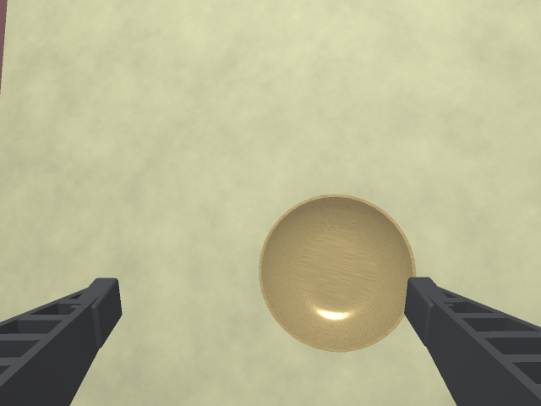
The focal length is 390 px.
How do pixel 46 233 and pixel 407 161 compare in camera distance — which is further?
pixel 46 233

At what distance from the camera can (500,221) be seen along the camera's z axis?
0.397 m

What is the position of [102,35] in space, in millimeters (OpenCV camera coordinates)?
(-248, -247, 572)

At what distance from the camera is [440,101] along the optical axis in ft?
1.425

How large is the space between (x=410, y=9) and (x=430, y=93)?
0.111 m

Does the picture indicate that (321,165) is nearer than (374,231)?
No

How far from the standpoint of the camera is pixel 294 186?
1.500ft

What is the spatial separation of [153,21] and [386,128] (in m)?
0.365

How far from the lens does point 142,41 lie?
1.812 feet

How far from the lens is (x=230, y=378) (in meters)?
0.433

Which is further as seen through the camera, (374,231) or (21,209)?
(21,209)

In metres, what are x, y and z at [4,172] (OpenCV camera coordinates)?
(-0.391, -0.044, 0.568)

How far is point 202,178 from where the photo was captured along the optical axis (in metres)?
0.489

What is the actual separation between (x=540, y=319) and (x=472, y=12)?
34.1 centimetres

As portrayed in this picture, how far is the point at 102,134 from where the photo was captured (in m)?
0.538

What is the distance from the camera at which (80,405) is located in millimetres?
471

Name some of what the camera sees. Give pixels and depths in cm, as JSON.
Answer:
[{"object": "bowl", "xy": [336, 272], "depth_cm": 42.3}]

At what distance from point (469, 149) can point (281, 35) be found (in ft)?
0.879
